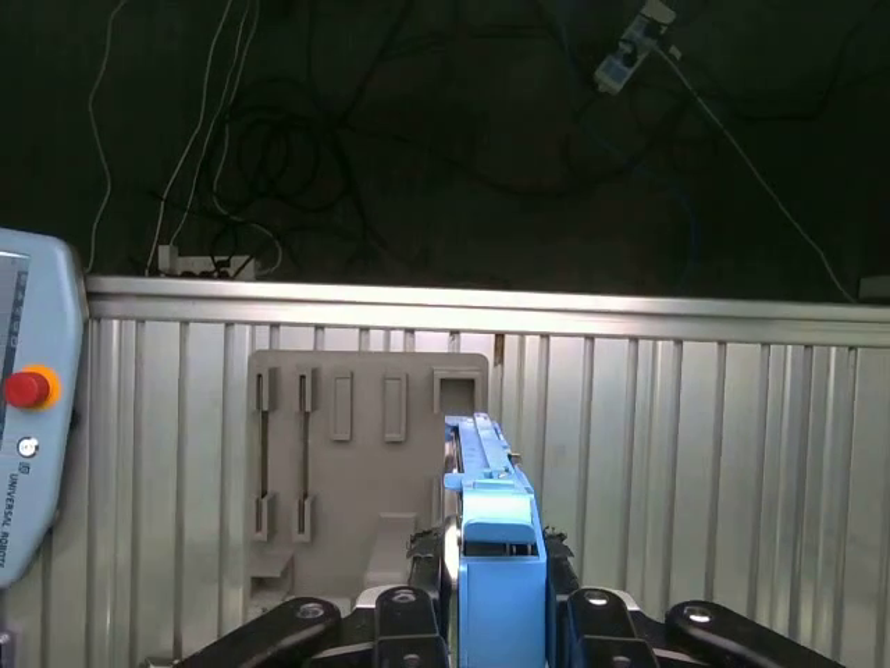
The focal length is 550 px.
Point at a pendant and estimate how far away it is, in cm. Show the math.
Position in the image: (28, 419)
Edge pixels: (43, 235), (43, 535)
Size in the image = 535 - 235 = 300 px
Physical size: about 24.9 cm
Depth = focal length * physical size / size in the image = 550 * 24.9 / 300 = 45.6 cm
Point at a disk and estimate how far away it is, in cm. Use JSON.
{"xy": [451, 550], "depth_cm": 13.6}
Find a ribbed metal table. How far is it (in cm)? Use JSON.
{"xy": [696, 461], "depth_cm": 49.1}
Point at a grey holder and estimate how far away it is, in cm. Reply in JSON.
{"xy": [365, 461], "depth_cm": 47.9}
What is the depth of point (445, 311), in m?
0.49
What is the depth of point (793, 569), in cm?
49.4
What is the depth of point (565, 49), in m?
1.30
